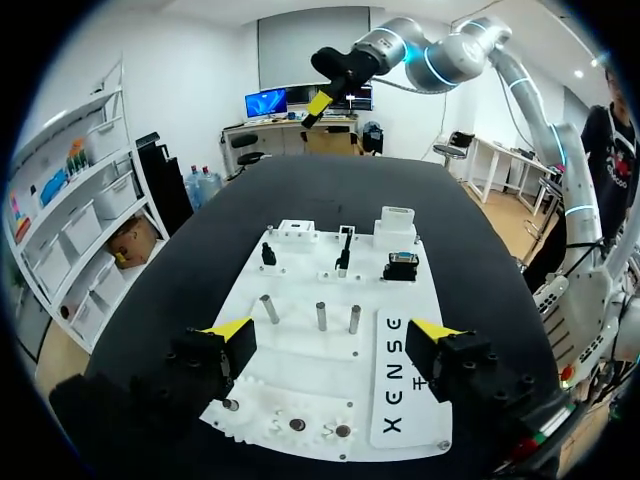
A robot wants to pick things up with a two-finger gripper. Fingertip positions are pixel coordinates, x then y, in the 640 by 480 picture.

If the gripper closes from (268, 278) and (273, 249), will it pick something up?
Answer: Yes

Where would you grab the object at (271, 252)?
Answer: [[254, 259], [288, 267]]

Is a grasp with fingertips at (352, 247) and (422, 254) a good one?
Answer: No

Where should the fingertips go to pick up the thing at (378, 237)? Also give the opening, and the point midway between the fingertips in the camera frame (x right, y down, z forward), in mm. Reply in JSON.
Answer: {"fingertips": [[366, 223], [423, 232]], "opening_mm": 85, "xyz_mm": [94, -24, 293]}

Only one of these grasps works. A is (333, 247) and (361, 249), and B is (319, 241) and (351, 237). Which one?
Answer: A

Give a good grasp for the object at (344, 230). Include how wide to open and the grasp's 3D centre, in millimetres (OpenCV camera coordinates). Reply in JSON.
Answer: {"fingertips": [[337, 250], [357, 252]], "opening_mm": 27, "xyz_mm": [24, 10, 287]}

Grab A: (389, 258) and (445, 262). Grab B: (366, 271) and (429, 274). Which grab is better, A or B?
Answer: B

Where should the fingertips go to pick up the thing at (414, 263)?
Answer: [[373, 270], [424, 278]]

